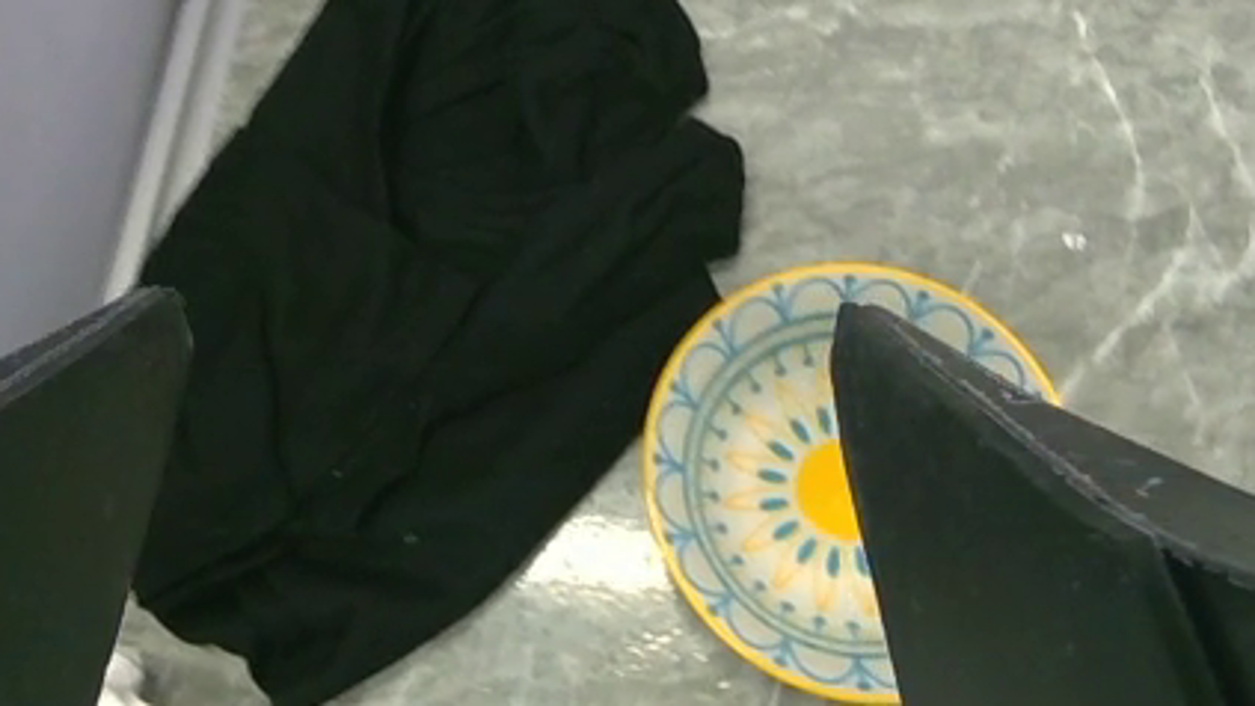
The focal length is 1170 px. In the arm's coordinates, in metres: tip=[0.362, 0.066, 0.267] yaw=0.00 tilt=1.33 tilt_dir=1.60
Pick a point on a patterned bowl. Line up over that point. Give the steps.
Patterned bowl: at (743, 467)
Where the gripper would land: (620, 581)
Gap right in the picture ≈ 0.041 m
Gap up in the picture ≈ 0.034 m
Picture right, in the arm's axes = (cos(yaw), sin(yaw)) = (cos(0.00), sin(0.00)) = (1.000, 0.000)
Picture up, in the arm's axes = (-sin(yaw), cos(yaw)) = (0.000, 1.000)
Move = gap right × picture right + gap up × picture up = 0.041 × (1.000, 0.000) + 0.034 × (0.000, 1.000) = (0.041, 0.034) m
New position = tip + move = (0.362, 0.066) + (0.041, 0.034) = (0.403, 0.100) m
Length of the move = √(0.041² + 0.034²) = 0.053 m
Lined up before the move (within 0.02 m)? 0.053 ≥ 0.02, so no
